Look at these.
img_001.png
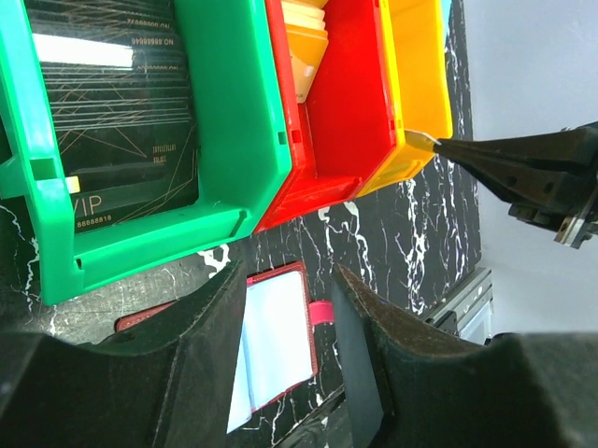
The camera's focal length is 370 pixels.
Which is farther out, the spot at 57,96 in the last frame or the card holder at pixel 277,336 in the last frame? the card holder at pixel 277,336 in the last frame
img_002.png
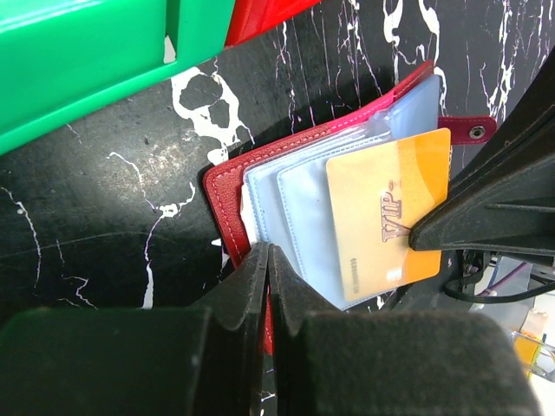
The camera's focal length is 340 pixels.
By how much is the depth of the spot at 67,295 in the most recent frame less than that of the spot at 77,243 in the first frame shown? 67 mm
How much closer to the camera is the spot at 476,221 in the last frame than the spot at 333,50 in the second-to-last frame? 132 mm
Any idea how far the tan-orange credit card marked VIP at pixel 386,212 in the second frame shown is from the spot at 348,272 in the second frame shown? approx. 35 mm
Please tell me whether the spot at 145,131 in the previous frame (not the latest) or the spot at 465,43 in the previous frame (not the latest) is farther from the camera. the spot at 465,43 in the previous frame (not the latest)
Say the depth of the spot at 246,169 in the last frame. approx. 132 mm
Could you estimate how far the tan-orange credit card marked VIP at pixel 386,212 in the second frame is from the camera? approx. 153 mm
